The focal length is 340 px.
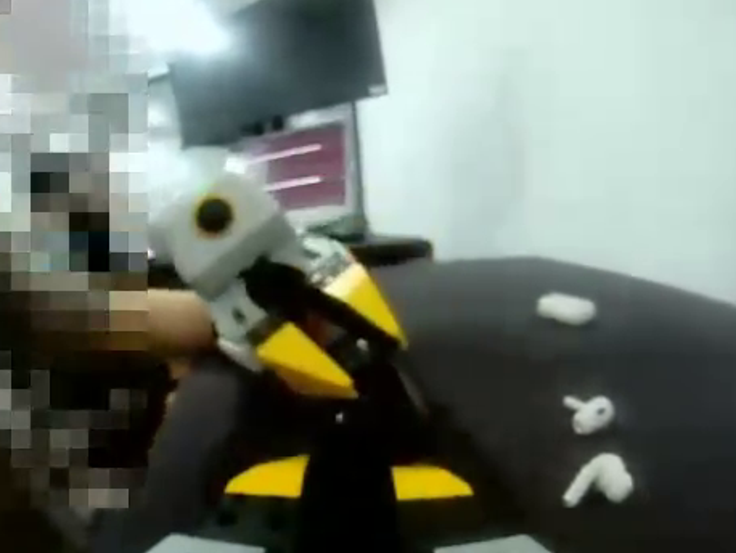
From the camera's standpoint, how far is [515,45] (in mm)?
645

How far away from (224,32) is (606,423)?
43.95 inches

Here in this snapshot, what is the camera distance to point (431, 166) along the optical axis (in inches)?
48.11

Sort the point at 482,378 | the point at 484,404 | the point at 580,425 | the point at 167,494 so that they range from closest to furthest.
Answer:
1. the point at 167,494
2. the point at 580,425
3. the point at 484,404
4. the point at 482,378

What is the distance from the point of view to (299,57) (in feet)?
2.241

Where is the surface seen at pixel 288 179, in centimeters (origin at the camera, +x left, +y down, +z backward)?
(19.8, -24.8, -82.0)

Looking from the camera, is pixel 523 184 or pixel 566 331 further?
pixel 523 184

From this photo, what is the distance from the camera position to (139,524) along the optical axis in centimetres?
8.8

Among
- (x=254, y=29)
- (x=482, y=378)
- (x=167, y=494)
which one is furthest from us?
(x=254, y=29)

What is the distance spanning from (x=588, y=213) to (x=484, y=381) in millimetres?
583

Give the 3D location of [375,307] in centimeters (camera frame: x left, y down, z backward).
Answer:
(-0.3, 1.2, -13.6)

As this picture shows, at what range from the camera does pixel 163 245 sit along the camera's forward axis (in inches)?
7.20

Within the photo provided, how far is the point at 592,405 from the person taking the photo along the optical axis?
0.448ft

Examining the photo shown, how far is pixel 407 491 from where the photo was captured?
0.078 metres

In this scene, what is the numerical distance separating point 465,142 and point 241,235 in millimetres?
956

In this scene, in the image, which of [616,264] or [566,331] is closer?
[566,331]

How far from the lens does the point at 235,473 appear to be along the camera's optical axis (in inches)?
5.09

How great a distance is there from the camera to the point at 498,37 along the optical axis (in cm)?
68.7

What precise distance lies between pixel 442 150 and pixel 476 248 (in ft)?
1.206

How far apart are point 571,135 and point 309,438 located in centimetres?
73.5

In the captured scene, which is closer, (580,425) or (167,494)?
(167,494)

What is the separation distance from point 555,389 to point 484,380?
0.048m

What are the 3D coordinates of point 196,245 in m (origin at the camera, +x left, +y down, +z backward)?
(0.102, -0.020, -0.185)
